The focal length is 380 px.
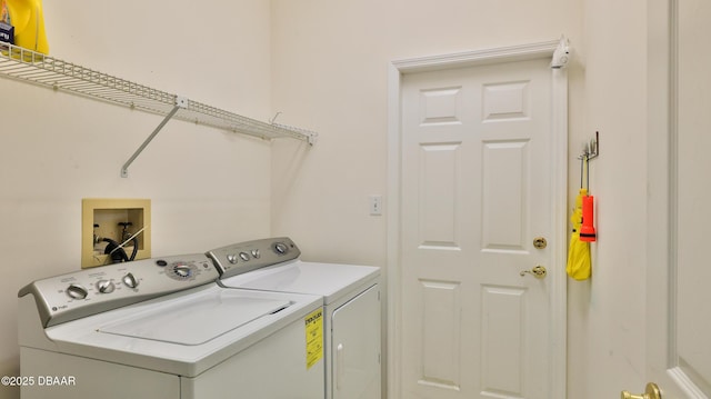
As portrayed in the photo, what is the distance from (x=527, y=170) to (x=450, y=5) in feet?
3.25

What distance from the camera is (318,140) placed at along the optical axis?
7.75 feet

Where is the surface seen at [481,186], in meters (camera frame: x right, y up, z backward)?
(0.68, 0.07, -2.08)

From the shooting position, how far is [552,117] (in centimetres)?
192

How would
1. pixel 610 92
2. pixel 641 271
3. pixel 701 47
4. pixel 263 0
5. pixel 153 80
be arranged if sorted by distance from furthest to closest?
pixel 263 0, pixel 153 80, pixel 610 92, pixel 641 271, pixel 701 47

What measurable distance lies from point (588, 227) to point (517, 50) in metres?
0.96

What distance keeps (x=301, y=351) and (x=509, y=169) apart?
142 centimetres

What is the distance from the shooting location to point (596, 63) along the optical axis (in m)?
1.59

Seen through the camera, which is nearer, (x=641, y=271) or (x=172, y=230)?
(x=641, y=271)

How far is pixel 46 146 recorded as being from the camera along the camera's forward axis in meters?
1.26

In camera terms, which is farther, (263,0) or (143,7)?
(263,0)

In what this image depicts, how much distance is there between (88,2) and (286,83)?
46.4 inches

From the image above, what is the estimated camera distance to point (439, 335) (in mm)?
2166

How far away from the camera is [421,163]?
87.0 inches

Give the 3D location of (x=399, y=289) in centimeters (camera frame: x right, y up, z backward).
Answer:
(25, -52, -221)

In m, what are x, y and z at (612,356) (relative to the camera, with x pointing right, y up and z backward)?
(0.87, -0.53, -1.30)

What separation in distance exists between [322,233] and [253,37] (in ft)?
4.13

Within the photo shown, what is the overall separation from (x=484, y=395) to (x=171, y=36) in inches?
94.1

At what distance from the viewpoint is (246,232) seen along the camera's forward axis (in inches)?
87.5

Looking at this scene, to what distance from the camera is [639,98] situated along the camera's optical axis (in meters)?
1.03

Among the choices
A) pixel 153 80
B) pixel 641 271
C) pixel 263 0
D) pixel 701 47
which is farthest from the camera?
pixel 263 0

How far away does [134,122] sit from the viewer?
1552 mm

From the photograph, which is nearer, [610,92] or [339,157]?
[610,92]
